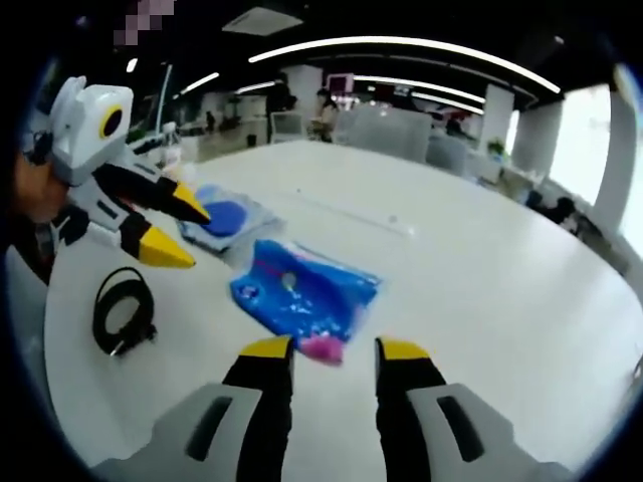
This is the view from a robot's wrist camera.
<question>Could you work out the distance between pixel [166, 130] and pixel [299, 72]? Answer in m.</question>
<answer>About 5.37 meters.</answer>
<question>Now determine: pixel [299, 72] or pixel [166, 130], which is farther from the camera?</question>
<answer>Pixel [299, 72].</answer>
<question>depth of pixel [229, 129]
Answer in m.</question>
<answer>About 4.33 meters.</answer>
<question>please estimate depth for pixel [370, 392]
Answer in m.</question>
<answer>About 0.13 meters.</answer>
